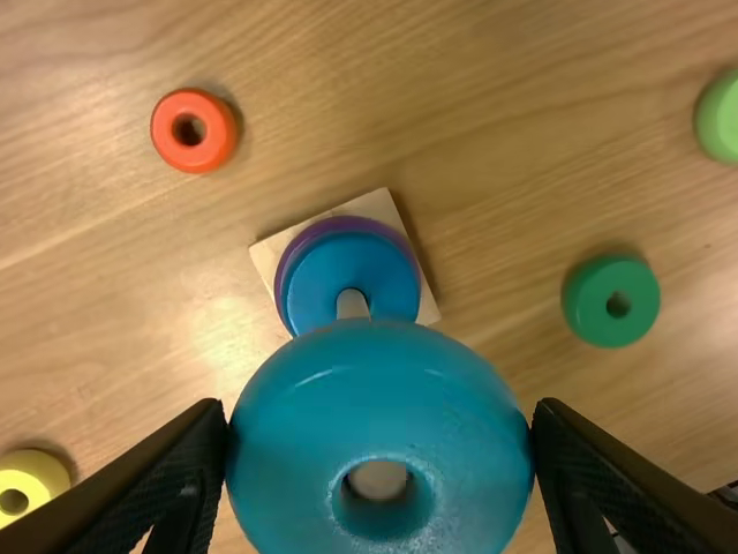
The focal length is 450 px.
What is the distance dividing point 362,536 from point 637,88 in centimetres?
28.8

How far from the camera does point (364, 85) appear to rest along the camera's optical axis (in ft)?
0.827

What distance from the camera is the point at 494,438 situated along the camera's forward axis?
81 mm

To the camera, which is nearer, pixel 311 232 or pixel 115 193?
pixel 311 232

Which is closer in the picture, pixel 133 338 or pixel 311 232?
pixel 311 232

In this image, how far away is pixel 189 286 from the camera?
0.876ft

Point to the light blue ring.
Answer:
(381, 392)

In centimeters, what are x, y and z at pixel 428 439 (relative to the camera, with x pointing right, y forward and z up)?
(1.0, 8.1, -2.9)

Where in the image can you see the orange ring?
[170,127]

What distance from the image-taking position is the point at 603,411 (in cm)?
30.7

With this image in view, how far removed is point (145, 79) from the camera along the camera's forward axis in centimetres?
24.2

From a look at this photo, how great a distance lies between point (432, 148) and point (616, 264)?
12.9cm

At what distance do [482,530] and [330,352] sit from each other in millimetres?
46

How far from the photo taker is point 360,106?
0.834ft

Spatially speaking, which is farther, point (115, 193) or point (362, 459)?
point (115, 193)

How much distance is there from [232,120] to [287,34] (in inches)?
2.24

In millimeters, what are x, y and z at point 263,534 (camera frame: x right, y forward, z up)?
(-21, 87, -50)

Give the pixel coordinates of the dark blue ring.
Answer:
(329, 264)

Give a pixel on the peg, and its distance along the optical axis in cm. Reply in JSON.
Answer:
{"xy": [352, 305], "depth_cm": 18.9}

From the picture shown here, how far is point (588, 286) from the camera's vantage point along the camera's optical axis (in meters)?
0.268

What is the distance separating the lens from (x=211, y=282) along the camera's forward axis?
0.267 m

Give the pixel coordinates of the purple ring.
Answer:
(281, 270)
